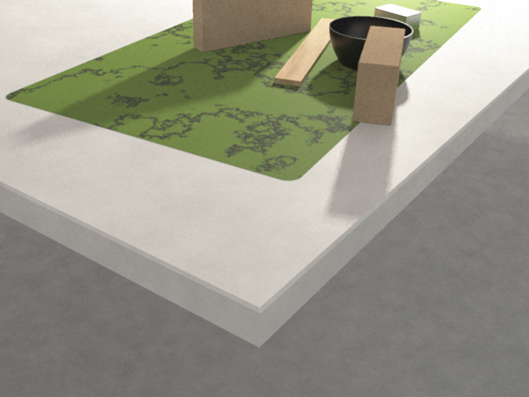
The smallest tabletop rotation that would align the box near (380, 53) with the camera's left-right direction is 77 deg.
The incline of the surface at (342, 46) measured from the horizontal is 74 deg.
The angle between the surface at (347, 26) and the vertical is 13 deg.
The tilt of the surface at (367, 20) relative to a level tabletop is 83 deg.
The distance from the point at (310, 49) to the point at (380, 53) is 0.17 metres.
